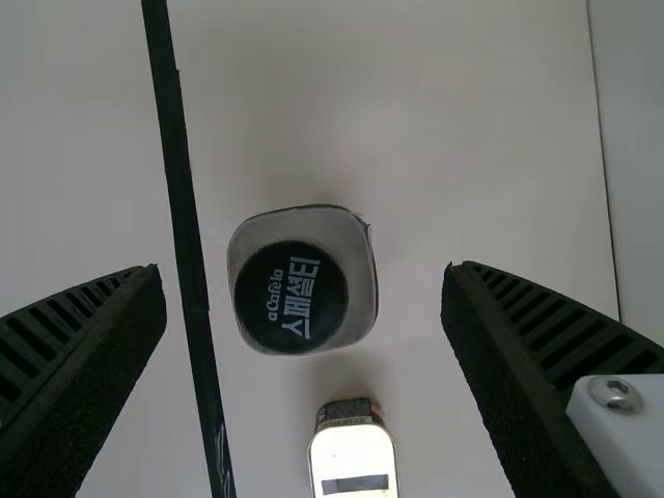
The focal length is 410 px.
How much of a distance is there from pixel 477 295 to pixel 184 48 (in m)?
0.292

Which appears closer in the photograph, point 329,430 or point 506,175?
point 329,430

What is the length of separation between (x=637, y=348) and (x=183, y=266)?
281mm

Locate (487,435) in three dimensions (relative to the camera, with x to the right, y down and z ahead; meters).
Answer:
(0.116, 0.140, 0.303)

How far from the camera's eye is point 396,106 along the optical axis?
0.297 metres

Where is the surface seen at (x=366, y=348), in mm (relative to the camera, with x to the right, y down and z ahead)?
(25, 74, 302)

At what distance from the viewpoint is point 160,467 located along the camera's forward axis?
0.305m

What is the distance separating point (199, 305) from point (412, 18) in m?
0.262

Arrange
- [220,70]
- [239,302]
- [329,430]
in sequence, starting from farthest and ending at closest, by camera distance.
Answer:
[220,70] > [329,430] > [239,302]

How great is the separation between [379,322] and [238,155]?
0.527 feet

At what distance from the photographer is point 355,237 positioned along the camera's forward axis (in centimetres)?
16.7

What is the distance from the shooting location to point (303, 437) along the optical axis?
0.304 m

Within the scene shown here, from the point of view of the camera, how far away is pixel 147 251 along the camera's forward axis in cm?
30.0

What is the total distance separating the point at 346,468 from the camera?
0.845ft

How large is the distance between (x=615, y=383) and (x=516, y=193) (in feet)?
0.853

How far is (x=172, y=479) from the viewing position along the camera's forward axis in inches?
12.00

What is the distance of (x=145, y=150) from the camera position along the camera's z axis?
29.9 cm

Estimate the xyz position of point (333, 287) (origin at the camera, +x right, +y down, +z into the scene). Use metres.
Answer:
(0.000, 0.013, 0.136)

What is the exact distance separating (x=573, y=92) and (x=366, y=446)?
0.288 m

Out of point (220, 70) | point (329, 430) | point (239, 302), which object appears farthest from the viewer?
point (220, 70)

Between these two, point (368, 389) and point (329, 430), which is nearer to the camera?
point (329, 430)

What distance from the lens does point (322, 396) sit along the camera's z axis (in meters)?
0.303
